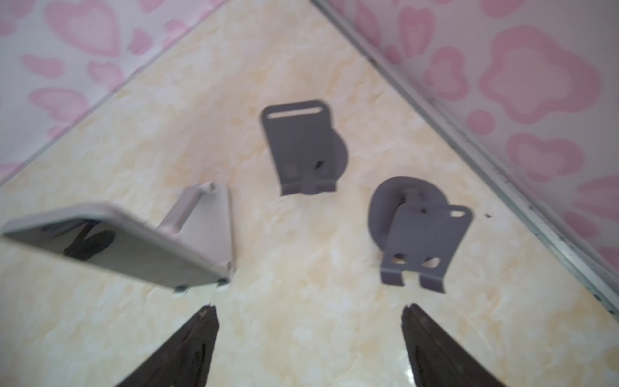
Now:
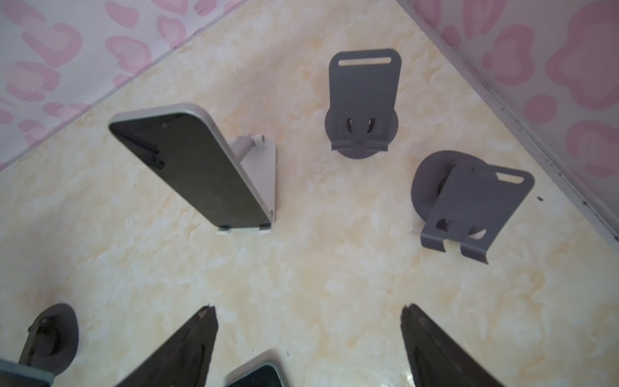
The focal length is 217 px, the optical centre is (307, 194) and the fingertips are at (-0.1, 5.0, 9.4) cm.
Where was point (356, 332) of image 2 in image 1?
[329, 379]
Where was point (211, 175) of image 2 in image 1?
[146, 254]
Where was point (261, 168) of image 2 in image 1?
[214, 218]
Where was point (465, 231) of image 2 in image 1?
[421, 261]
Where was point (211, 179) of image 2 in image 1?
[147, 256]
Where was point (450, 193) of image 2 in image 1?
[401, 230]
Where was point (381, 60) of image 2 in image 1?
[311, 110]
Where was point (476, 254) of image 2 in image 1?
[433, 283]
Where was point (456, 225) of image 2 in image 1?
[411, 258]
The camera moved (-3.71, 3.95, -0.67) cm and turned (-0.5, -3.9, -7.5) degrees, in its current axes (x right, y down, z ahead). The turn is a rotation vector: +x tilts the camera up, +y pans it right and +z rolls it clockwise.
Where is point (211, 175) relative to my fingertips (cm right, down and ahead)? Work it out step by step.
Same point in image 1: (146, 254)
Lens distortion: small, but non-square pixels can throw off triangulation
Estimated depth ≈ 17.3 cm
Right of the camera = (x − centre x) × depth ÷ focal length = (211 − 307) × 17.3 ÷ 217 = -7.7 cm
Down from the camera = (y − centre y) × depth ÷ focal length = (175 − 194) × 17.3 ÷ 217 = -1.5 cm
Offset = (right, down, depth) − fingertips = (-7.7, -1.5, 17.3) − (-0.1, 5.0, 9.4) = (-7.6, -6.5, 7.9) cm
Would the fingertips close on that exact spot? no
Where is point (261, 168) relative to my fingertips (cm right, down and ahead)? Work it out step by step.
Same point in image 1: (214, 218)
Lens distortion: small, but non-square pixels can throw off triangulation
Estimated depth ≈ 27.0 cm
Right of the camera ≈ -5.8 cm
Down from the camera ≈ -3.0 cm
Offset = (right, down, depth) − fingertips = (-5.8, -3.0, 27.0) − (-0.1, 5.0, 9.4) = (-5.7, -8.0, 17.6) cm
Would the fingertips close on that exact spot? no
